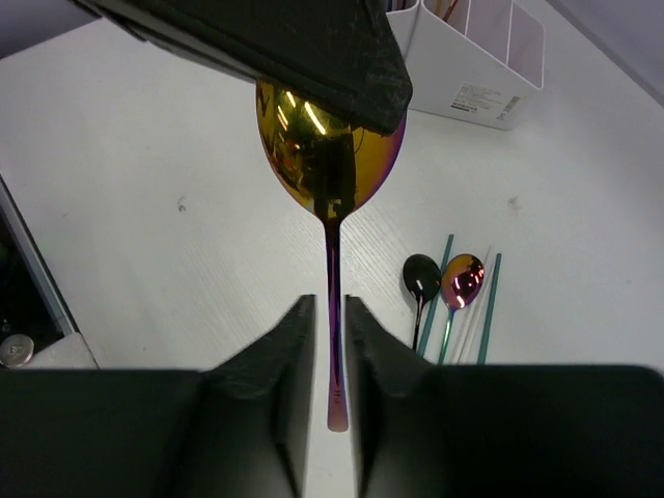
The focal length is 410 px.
please estimate depth for the white caddy located at column 467, row 73
[A] 16.1 inches [B] 11.2 inches

[A]

How far would I have to move to get from the small purple-gold spoon located at column 462, row 280 to the rainbow spoon located at column 330, row 156 in a straight line?
[A] 100.3 inches [B] 49.7 inches [C] 24.7 inches [D] 12.2 inches

[D]

is the surface at column 311, row 42 more distant from the lens than the table located at column 156, row 208
[A] No [B] Yes

[A]

Tell me whether the rainbow spoon located at column 330, row 156 is closer to the camera than the black spoon located at column 420, row 275.
[A] No [B] Yes

[B]

Estimate, in the real 3D scene, the distance from the surface at column 311, row 42 to the table located at column 156, row 208.
[A] 64.1 inches [B] 14.7 inches [C] 24.0 inches [D] 39.2 inches

[B]

What distance separates the small purple-gold spoon located at column 462, row 280 from the camera?
[A] 10.0 inches [B] 15.4 inches

[B]

